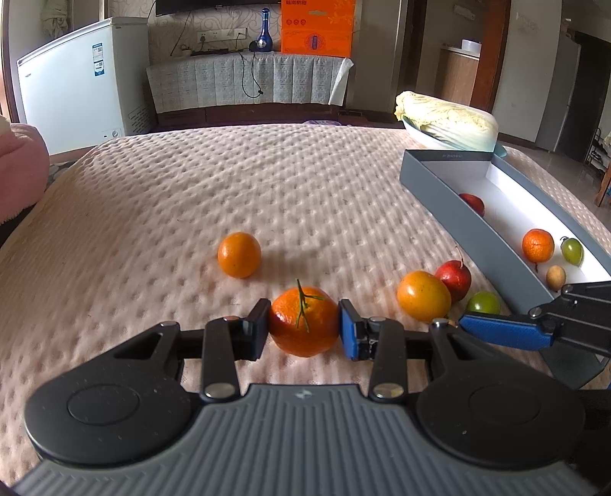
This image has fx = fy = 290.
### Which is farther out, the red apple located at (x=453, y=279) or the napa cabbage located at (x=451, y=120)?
The napa cabbage.

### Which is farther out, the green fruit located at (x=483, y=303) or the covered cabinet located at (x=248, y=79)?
The covered cabinet.

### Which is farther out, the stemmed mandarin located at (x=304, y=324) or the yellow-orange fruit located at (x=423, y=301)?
The yellow-orange fruit.

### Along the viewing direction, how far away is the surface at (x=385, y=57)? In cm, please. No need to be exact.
Approx. 175 centimeters.

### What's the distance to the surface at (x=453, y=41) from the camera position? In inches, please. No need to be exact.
Approx. 101 inches.

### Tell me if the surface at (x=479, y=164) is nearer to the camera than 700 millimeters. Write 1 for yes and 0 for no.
1

